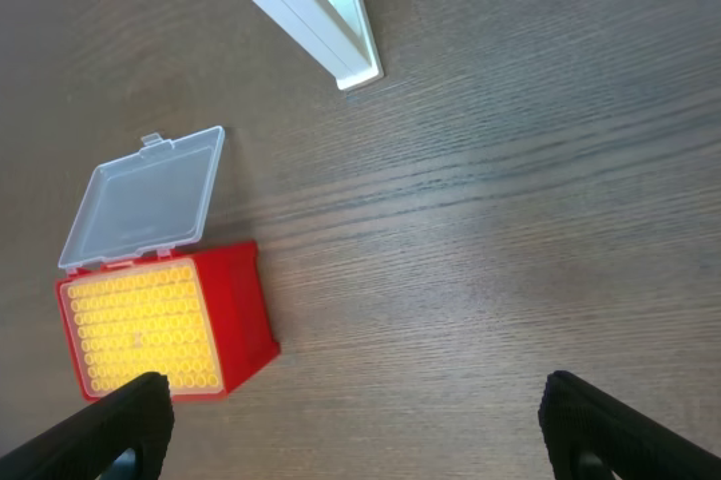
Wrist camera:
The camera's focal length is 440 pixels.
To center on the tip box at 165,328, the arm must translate left.
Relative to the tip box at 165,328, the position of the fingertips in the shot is lower.
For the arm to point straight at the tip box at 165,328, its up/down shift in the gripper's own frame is 9 cm down.
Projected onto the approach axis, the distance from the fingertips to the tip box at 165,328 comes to 14 cm.
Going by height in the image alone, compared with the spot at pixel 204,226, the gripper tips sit lower.
